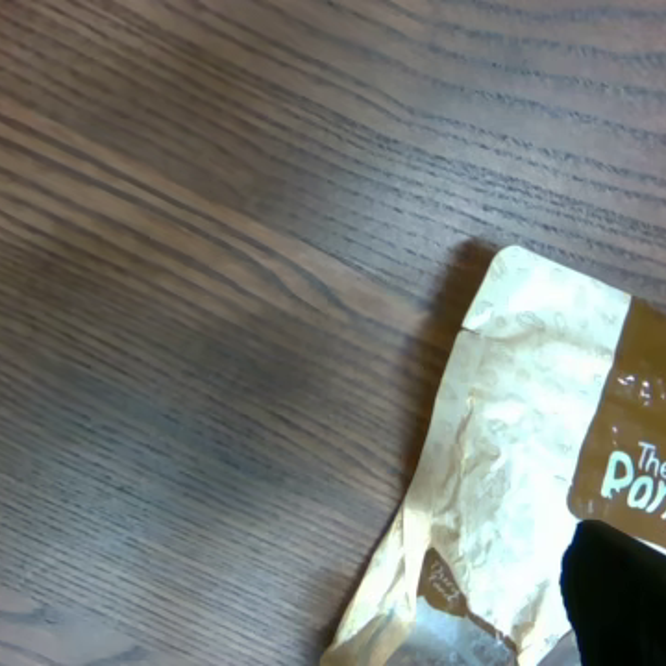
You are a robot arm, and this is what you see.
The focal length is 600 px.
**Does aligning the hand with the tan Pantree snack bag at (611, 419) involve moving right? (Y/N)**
Y

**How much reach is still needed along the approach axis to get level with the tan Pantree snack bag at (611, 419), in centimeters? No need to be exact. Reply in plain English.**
The remaining forward travel before the fingers are even with the tan Pantree snack bag at (611, 419) is 7 cm.

